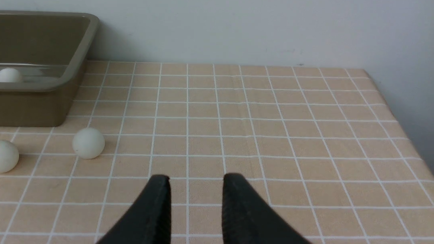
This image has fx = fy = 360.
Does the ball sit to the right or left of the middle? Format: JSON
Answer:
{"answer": "left"}
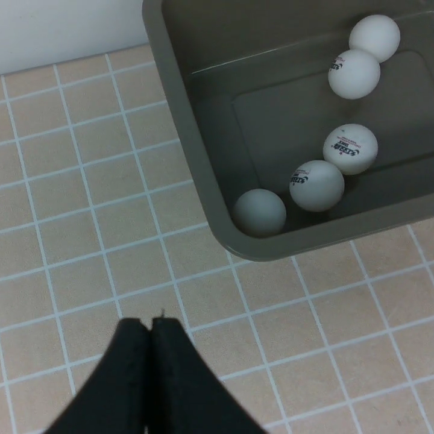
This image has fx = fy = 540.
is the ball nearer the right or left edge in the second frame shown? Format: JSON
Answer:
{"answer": "right"}
